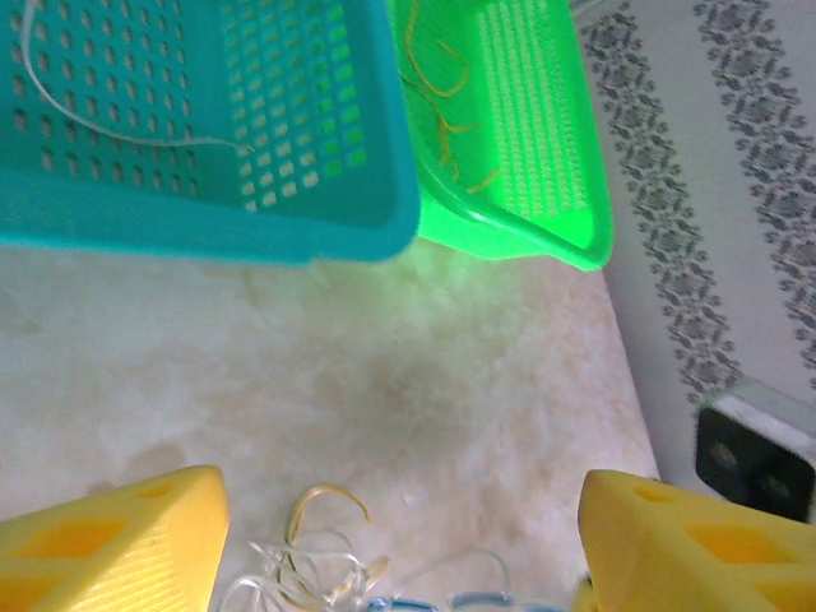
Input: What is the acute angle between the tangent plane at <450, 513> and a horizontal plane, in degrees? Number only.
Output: 0
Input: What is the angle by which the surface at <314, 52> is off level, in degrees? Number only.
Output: 77
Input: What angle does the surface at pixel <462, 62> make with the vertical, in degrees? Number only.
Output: 84
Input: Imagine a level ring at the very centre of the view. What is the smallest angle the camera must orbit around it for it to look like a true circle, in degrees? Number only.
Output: 50
